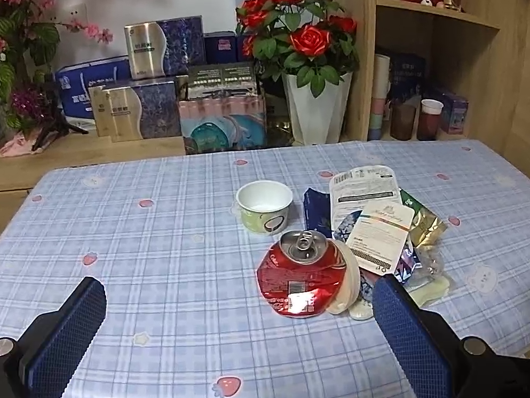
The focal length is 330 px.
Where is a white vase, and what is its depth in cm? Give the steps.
Pixel: (316, 118)
Edges: (288, 110), (345, 108)
Span in the image = sqrt((345 - 288)^2 + (110 - 108)^2) = 57 px
Physical span ≈ 14.1 cm
Depth = focal length * physical span / span in the image = 330 * 14.1 / 57 = 81.6 cm
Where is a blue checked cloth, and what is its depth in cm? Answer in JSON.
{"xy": [189, 357], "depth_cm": 32.8}
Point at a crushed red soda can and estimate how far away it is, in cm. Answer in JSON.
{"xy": [301, 272], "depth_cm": 32.7}
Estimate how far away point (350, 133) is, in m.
0.82
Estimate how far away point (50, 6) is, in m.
0.76
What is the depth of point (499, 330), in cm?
29.1
